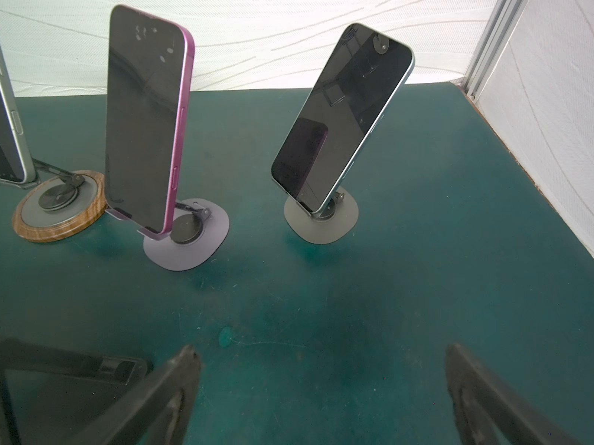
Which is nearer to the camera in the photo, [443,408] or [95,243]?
[443,408]

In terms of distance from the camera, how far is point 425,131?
363 millimetres

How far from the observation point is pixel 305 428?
0.611 feet

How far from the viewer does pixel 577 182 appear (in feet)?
0.96

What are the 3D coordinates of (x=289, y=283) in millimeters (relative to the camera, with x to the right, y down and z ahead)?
(-6, 55, 248)

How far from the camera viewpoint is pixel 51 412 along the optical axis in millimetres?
201

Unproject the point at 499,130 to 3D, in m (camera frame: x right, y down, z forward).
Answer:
(0.372, -0.158, 0.417)

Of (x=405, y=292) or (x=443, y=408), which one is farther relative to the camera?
(x=405, y=292)

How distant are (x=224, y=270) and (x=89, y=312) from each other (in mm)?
118

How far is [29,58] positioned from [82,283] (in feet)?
1.35

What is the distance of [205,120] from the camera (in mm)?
401

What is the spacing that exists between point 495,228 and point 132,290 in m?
0.38

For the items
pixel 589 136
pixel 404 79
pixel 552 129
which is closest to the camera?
pixel 404 79

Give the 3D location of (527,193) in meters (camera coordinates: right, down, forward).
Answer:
(0.293, -0.035, 0.287)

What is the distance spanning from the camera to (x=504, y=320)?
0.696 ft

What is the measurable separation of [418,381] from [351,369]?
0.05 meters

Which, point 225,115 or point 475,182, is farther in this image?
point 225,115

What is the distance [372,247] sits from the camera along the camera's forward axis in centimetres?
26.2

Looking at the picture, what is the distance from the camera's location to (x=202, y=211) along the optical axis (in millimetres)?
287

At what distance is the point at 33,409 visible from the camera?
0.20 metres

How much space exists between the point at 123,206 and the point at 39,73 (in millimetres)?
425

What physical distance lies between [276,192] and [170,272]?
0.454 ft

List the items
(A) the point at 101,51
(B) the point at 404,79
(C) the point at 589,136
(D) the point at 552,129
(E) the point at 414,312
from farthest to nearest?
(A) the point at 101,51, (D) the point at 552,129, (C) the point at 589,136, (E) the point at 414,312, (B) the point at 404,79
